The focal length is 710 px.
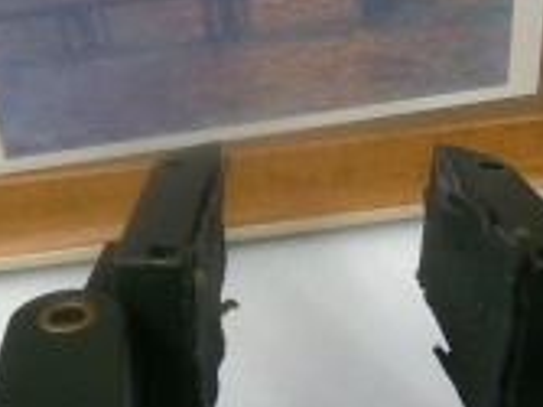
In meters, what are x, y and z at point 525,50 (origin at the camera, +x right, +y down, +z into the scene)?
(0.077, -0.046, 0.214)

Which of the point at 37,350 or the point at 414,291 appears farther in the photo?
the point at 414,291

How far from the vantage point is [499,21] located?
207mm

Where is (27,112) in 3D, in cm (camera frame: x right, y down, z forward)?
(-7.1, -2.6, 20.2)

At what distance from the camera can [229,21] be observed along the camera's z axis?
0.645 feet

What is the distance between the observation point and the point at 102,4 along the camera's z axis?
18.9 cm

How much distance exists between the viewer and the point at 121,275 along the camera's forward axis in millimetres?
76

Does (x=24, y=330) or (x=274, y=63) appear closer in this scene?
(x=24, y=330)

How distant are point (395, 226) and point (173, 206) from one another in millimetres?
163

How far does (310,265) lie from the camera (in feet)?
0.759

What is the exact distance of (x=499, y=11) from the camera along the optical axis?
20.6 centimetres

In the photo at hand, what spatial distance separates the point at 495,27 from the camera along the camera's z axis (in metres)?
0.208

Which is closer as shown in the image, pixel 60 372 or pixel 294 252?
pixel 60 372

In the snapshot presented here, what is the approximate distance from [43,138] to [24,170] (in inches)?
0.51

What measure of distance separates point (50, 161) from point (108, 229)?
0.028 meters

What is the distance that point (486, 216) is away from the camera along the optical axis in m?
0.085

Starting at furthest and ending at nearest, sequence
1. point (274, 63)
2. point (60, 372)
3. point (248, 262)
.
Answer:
point (248, 262) → point (274, 63) → point (60, 372)

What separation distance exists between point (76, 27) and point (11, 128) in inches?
1.46

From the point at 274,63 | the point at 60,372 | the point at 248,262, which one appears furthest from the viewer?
the point at 248,262

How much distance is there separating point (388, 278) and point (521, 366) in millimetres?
155

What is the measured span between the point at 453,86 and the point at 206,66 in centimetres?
7.6

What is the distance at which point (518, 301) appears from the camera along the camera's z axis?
7.4 centimetres

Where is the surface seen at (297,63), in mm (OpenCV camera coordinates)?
(8, -41, 206)
